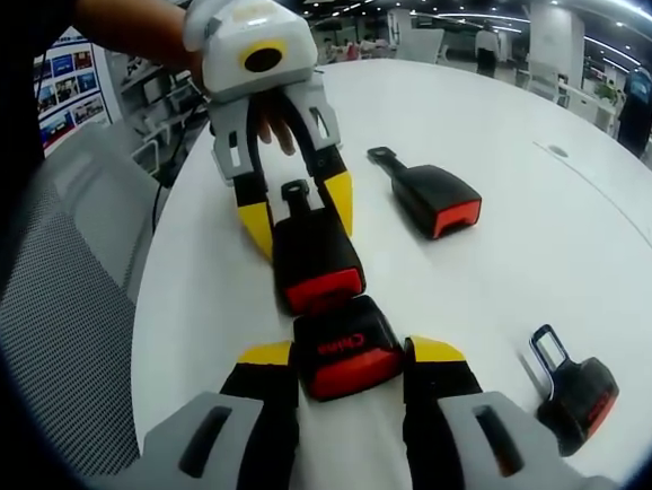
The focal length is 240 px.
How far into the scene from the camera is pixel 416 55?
1.223 metres

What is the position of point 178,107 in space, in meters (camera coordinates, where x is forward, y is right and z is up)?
(1.813, -1.548, 1.380)

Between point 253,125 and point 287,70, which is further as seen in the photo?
point 253,125

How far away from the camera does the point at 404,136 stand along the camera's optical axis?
1.019 feet

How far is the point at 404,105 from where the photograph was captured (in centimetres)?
42.2

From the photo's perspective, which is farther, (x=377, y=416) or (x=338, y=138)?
(x=338, y=138)

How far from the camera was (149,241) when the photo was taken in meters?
0.282

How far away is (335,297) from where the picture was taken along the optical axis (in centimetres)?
14.1

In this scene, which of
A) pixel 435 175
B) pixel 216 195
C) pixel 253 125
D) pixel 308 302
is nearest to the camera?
pixel 308 302

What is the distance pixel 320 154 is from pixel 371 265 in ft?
0.301

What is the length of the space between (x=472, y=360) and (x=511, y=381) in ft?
0.104

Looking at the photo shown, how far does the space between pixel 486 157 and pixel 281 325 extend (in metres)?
0.306

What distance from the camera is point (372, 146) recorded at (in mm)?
300

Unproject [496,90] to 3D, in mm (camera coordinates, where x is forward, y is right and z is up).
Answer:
(532, 576, 531)

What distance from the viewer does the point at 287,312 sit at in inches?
6.25

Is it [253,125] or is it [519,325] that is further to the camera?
[253,125]

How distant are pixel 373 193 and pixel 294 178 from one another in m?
0.100

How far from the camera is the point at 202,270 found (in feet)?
0.660

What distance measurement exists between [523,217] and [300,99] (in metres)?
0.226

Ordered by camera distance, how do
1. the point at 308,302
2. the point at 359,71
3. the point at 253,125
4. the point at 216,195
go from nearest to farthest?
the point at 308,302 < the point at 253,125 < the point at 216,195 < the point at 359,71

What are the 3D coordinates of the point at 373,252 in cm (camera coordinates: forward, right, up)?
(17.9, 3.6, -0.6)

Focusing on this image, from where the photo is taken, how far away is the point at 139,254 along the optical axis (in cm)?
25.9

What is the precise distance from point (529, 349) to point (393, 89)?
0.668 metres
